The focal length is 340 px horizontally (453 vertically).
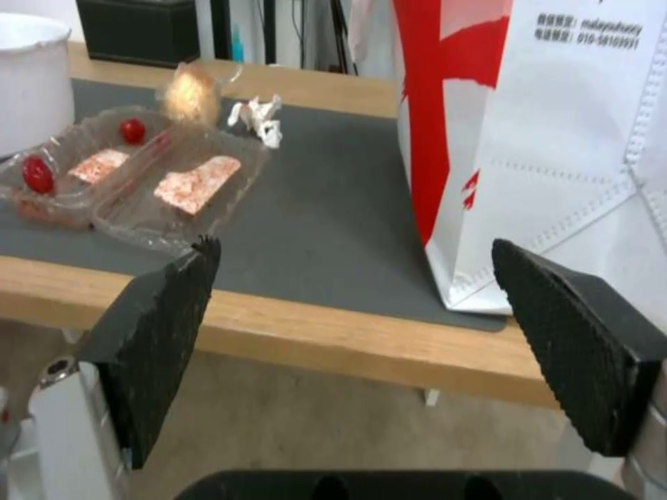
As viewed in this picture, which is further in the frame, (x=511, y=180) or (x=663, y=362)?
(x=511, y=180)

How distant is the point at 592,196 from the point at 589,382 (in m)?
0.202

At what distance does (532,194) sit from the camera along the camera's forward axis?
243mm

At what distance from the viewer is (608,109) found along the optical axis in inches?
8.43

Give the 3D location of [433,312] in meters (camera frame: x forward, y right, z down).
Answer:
(0.295, 0.087, 0.043)

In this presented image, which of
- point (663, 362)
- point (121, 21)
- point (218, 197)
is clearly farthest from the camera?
point (121, 21)

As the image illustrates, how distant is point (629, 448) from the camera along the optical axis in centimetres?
7.7

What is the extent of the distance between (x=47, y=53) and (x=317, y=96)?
41.4cm

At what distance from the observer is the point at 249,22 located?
4.287 feet

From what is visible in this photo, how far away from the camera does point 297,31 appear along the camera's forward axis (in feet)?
5.827

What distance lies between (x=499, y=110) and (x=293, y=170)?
27.2 centimetres

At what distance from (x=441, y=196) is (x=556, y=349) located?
181mm

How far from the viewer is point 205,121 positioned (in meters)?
0.492

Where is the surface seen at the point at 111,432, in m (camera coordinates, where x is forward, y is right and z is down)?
(0.072, -0.048, 0.030)

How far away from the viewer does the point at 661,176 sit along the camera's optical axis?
226 millimetres

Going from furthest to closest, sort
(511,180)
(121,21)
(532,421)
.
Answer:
(532,421)
(121,21)
(511,180)

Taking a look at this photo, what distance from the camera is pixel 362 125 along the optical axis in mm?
568

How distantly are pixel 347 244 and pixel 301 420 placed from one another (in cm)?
83.7

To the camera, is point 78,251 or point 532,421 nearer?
point 78,251

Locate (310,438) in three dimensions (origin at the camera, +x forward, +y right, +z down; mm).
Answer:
(1029, -74, 441)

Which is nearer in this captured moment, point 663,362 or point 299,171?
point 663,362

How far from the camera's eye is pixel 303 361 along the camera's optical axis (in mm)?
281

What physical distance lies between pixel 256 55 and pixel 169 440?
112.0 cm
